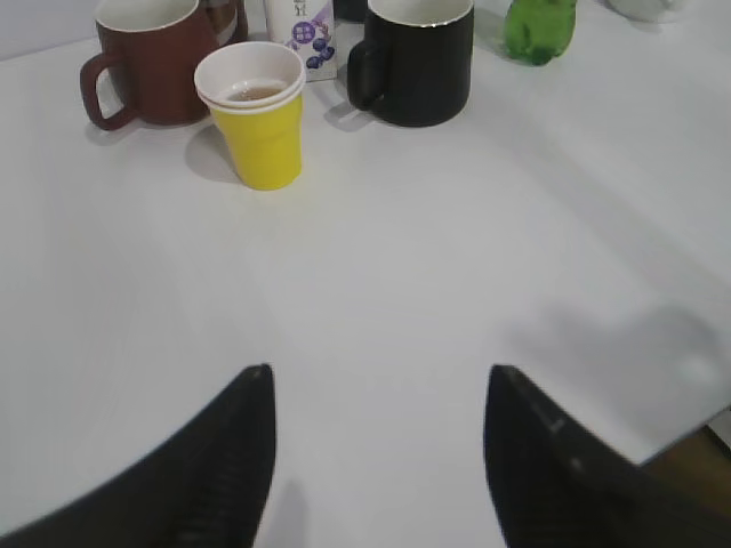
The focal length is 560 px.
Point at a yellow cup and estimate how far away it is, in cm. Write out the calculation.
Pixel: (263, 128)
Edges: (250, 42), (250, 186)
Size in the image = 186 - 42 = 144 px
Physical size: about 9.8 cm
Depth = focal length * physical size / size in the image = 560 * 9.8 / 144 = 38.1 cm
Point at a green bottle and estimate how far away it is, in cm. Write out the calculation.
Pixel: (539, 25)
Edges: (505, 32), (572, 32)
Size in the image = 572 - 505 = 67 px
Physical size: about 5.7 cm
Depth = focal length * physical size / size in the image = 560 * 5.7 / 67 = 47.6 cm
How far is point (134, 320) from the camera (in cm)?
33.9
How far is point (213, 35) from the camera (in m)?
0.45
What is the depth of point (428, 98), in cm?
43.4
